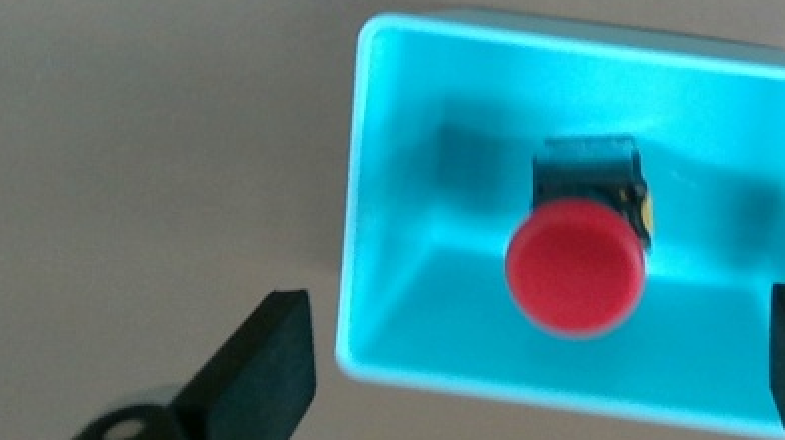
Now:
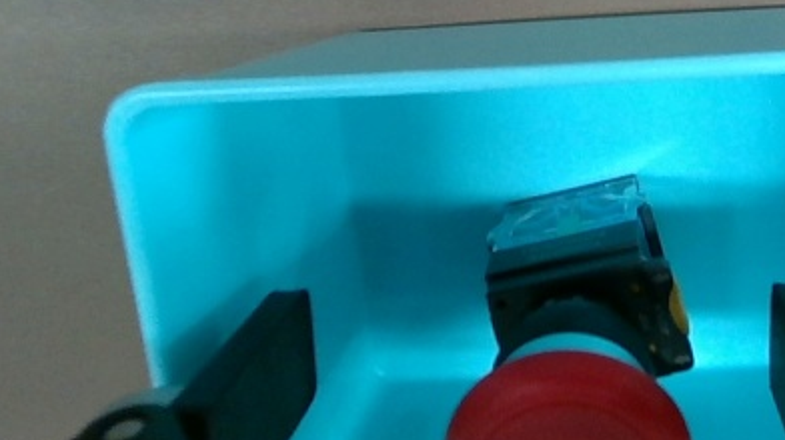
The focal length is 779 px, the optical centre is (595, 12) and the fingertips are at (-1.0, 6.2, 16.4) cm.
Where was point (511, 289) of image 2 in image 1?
[548, 183]
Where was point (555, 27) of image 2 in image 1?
[602, 28]
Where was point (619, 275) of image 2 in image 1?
[616, 185]
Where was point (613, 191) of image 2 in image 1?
[617, 142]
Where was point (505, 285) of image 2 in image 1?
[544, 180]
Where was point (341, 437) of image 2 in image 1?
[410, 270]
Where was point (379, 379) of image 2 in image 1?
[434, 243]
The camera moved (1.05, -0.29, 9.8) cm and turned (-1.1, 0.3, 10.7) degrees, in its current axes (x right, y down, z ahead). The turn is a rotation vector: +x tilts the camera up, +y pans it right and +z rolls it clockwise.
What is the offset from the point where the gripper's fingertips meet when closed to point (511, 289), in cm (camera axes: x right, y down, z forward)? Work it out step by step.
Match in image 1: (548, 183)
Lens distortion: small
Corrected for the turn = (548, 183) rotated by (1.1, -0.3, -10.7) degrees = (575, 174)
Parallax in y = 174 - 289 = -115 px
Pixels from centre = 174 - 12 = 162 px
Depth = (focal length · move down - pixels from centre · move ahead) / parallax = (779 · (-0.29) - 162 · 9.8) / (-115) = (-225.91 - 1587.6) / (-115) = -1813.51 / (-115) = 15.8 cm
Right of the camera = (x - centre x) · depth / focal length = (511 - 595) · 15.8 / 779 = -1.7 cm
Down from the camera = (y - centre y) · depth / focal length = (289 - 12) · 15.8 / 779 = 5.6 cm
From the fingertips = (right, down, depth) - fingertips = (-1.7, 5.6, 15.8) - (-1.0, 6.2, 16.4) = (-0.7, -0.6, -0.6) cm
Between the fingers? yes
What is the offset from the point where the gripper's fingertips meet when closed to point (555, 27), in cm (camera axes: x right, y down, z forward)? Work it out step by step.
Match in image 1: (602, 28)
Lens distortion: small
Corrected for the turn = (602, 28) rotated by (1.1, -0.3, -10.7) degrees = (599, 12)
Parallax in x = 599 - 555 = 44 px
Pixels from centre = 599 - 595 = 4 px
Depth = (focal length · move right - pixels from centre · move ahead) / parallax = (779 · 1.05 - 4 · 9.8) / 44 = (817.95 - 39.2) / 44 = 778.75 / 44 = 17.7 cm
Right of the camera = (x - centre x) · depth / focal length = (555 - 595) · 17.7 / 779 = -0.9 cm
Down from the camera = (y - centre y) · depth / focal length = (27 - 12) · 17.7 / 779 = 0.3 cm
From the fingertips = (right, down, depth) - fingertips = (-0.9, 0.3, 17.7) - (-1.0, 6.2, 16.4) = (0.1, -5.9, 1.3) cm
Between the fingers? no
